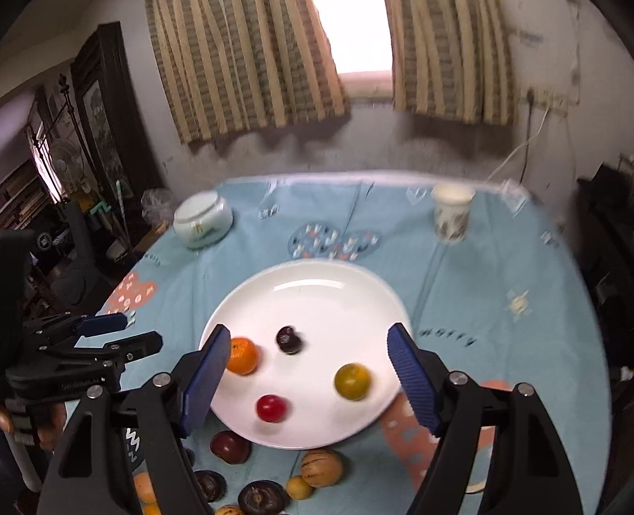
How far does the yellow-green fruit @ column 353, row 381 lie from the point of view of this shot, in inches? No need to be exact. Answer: 9
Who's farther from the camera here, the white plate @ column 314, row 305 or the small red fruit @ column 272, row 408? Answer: white plate
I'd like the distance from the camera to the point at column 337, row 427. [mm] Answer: 209
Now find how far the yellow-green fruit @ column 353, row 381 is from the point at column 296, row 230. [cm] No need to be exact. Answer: 33
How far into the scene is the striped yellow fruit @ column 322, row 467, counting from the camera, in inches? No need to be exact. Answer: 7
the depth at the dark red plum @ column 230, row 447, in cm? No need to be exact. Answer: 19
